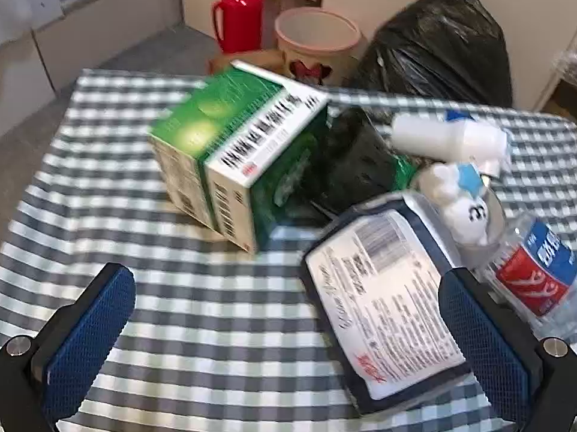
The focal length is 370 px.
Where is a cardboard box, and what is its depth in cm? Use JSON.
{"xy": [235, 148], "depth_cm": 20.2}
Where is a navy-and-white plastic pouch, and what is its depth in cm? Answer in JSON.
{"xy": [375, 267], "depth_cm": 19.7}
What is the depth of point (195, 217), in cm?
25.6
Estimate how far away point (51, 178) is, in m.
0.266
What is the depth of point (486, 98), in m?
0.743
